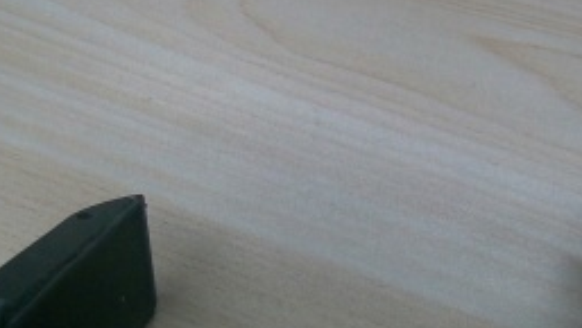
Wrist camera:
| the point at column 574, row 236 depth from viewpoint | 4 in. |
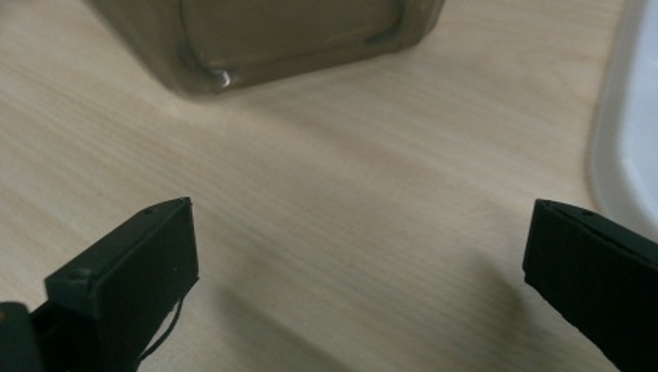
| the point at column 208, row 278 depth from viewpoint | 4 in. |
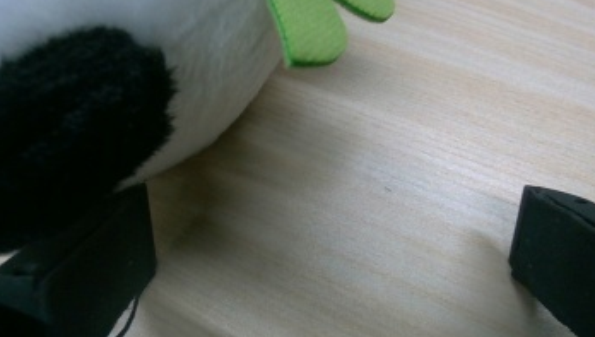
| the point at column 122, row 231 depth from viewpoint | 3 in. |
